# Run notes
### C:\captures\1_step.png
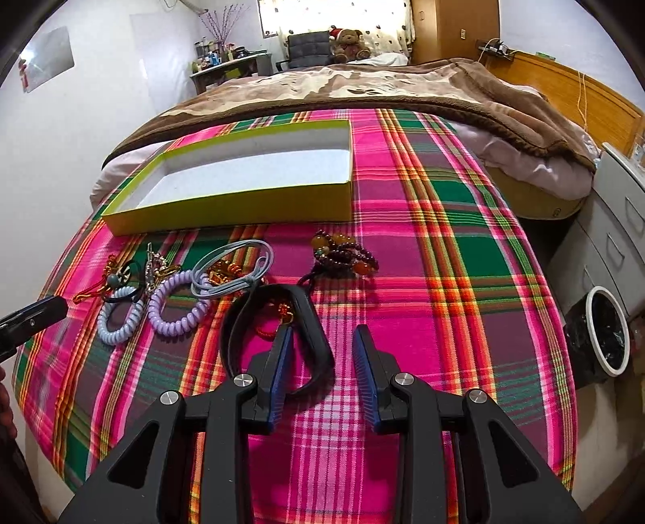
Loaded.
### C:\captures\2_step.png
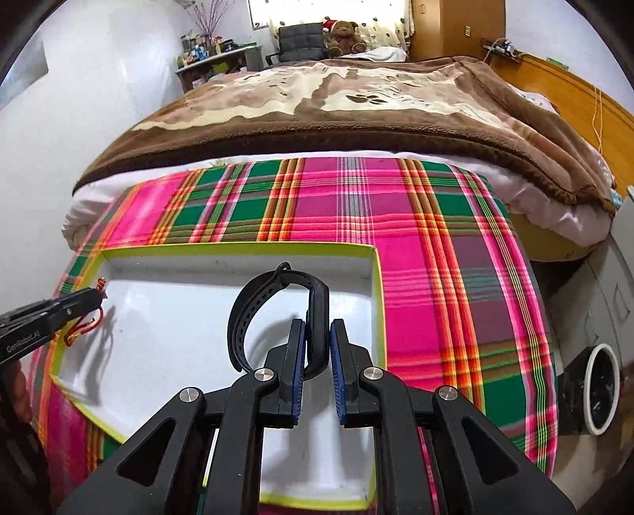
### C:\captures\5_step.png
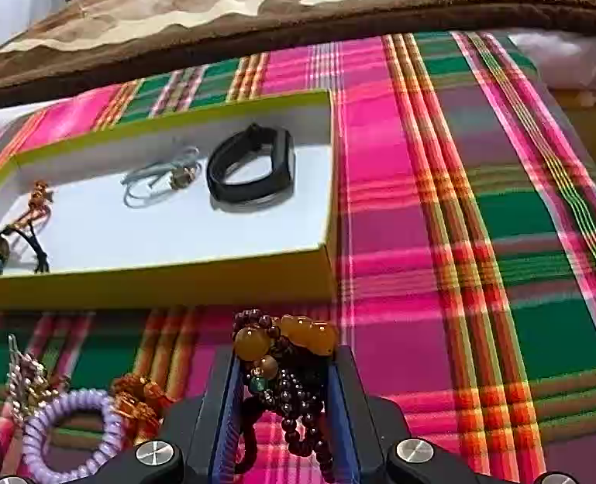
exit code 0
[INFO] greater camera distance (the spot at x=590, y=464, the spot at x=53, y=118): the spot at x=53, y=118
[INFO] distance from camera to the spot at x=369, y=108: 13.2 in
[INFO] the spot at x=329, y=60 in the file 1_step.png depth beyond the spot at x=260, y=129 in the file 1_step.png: 56.0 in
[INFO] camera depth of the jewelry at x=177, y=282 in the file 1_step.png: 6.2 in
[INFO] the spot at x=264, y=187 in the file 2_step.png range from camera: 10.1 in
